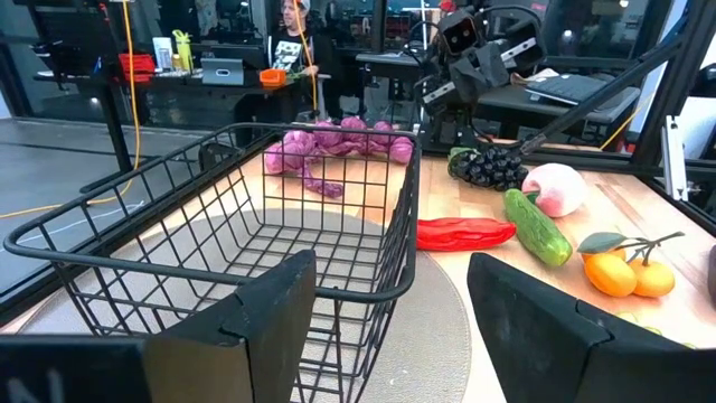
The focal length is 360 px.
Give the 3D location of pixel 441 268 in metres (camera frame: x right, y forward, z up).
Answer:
(0.092, 0.416, -0.074)

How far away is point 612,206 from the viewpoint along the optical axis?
1.910 ft

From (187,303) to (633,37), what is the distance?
366.9 centimetres

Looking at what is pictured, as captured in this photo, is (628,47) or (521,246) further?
(628,47)

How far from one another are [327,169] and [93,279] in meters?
0.393

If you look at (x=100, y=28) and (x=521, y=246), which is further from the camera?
(x=100, y=28)

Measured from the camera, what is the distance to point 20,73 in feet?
11.170

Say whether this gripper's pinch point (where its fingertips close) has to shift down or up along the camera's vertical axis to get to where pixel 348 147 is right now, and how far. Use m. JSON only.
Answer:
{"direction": "up", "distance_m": 0.126}

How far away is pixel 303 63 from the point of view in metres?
2.546

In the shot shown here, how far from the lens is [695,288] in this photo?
38.9 cm

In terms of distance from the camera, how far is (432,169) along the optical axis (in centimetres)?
71.4

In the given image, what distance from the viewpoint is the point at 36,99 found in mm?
3502

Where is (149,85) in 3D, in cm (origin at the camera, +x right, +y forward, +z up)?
(-127.6, 216.5, 71.0)

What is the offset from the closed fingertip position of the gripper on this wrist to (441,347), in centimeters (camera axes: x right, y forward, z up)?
(5.8, 19.4, -10.2)

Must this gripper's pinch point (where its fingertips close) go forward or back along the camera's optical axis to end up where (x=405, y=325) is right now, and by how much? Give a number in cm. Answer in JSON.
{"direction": "forward", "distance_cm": 21.9}

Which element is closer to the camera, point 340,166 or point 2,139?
point 340,166

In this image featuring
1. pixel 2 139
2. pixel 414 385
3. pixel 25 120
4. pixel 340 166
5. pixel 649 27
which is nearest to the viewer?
pixel 414 385

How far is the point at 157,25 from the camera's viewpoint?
3.146 metres

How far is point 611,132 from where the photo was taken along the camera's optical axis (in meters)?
0.962

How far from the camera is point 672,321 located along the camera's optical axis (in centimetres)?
34.0

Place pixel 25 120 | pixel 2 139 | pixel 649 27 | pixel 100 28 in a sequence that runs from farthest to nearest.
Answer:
pixel 25 120 > pixel 2 139 > pixel 649 27 > pixel 100 28

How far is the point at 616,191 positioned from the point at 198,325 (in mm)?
751

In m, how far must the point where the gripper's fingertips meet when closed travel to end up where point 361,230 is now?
0.364

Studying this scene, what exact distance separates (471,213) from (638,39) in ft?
10.709

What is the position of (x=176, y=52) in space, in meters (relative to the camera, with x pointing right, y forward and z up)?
(-1.184, 2.300, 0.969)

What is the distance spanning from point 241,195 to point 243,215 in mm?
68
